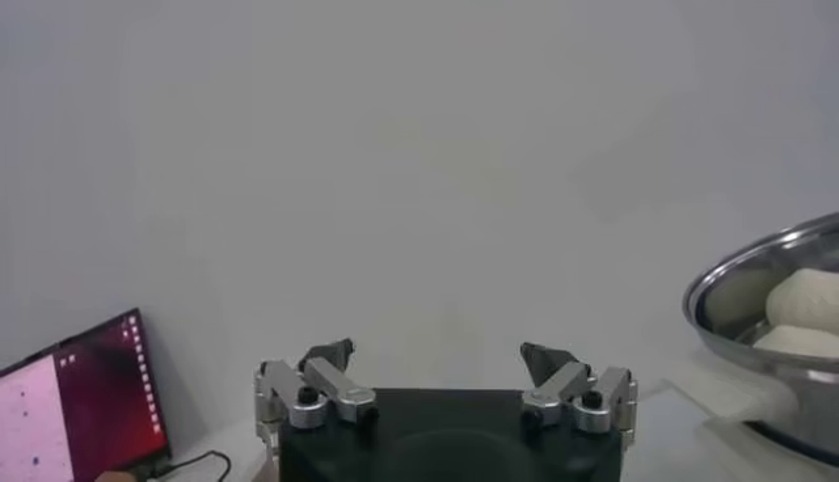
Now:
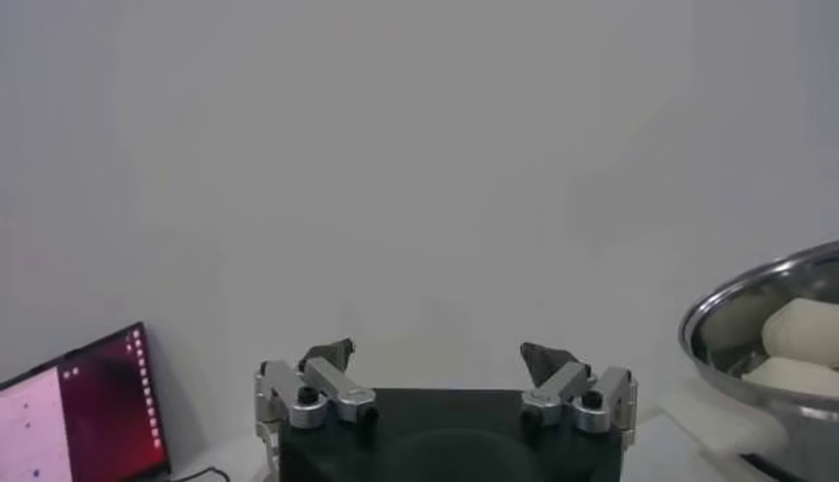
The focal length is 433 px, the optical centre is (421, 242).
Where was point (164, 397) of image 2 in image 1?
[162, 383]
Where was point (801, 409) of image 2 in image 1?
[809, 373]
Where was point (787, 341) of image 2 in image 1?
[791, 309]
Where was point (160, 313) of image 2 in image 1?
[157, 302]
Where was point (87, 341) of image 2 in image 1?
[82, 328]
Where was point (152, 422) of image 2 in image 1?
[151, 407]
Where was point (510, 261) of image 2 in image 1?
[510, 240]
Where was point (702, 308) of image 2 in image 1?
[707, 279]
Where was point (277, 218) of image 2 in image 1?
[272, 200]
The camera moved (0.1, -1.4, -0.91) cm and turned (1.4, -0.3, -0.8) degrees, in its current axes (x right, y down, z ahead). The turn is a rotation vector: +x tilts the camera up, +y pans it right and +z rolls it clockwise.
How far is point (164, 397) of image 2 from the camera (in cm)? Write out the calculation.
Same point in image 1: (162, 383)
Lens distortion: small
With the camera's turn undone = (162, 383) rotated by (-1.4, 0.3, 0.8) degrees = (161, 391)
Shift in y = 391 - 397 = -6 px, too small to triangulate
Depth ≈ 74.1 cm
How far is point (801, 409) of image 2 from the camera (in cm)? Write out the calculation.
Same point in image 1: (809, 373)
Lens distortion: small
With the camera's turn undone = (809, 373) rotated by (-1.4, 0.3, 0.8) degrees = (814, 391)
Shift in y = 391 - 409 = -18 px
Pixels from centre = 391 - 242 = 149 px
Depth = (focal length × move down - pixels from centre × move ahead) / shift = (433 × (-1.4) - 149 × (-0.91)) / (-18) = (-606.2 - (-135.59)) / (-18) = -470.61 / (-18) = 26.1 cm
